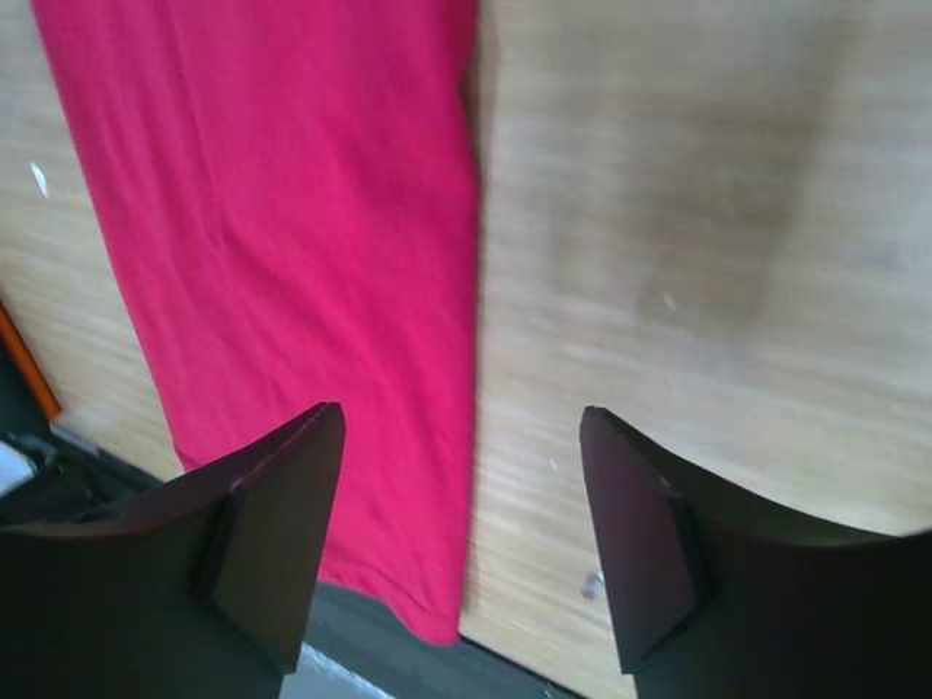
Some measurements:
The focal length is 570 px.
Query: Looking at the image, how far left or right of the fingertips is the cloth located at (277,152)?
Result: It comes to 6.6 centimeters to the left.
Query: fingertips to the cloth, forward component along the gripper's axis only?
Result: Roughly 10.1 centimeters ahead of the tips.
